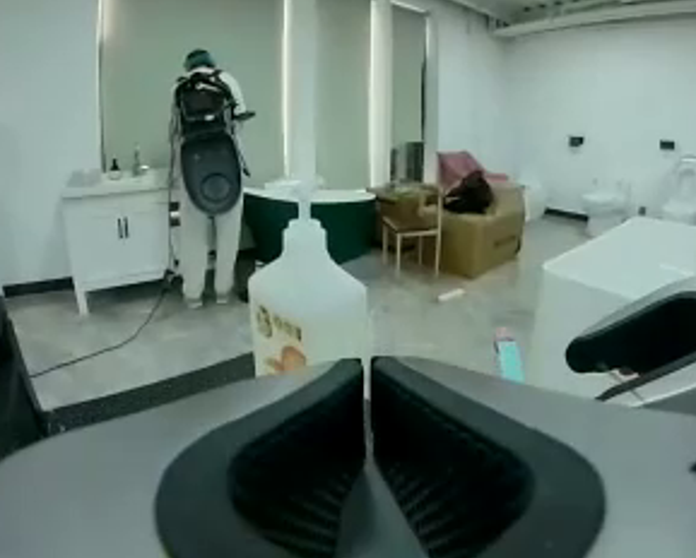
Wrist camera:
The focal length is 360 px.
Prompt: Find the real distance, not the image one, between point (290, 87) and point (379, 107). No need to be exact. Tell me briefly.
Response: The distance is about 102 cm.

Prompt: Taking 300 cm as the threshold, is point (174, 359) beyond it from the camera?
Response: No.

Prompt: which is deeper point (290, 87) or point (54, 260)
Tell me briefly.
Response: I think point (290, 87).

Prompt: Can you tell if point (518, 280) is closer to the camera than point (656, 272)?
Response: No.

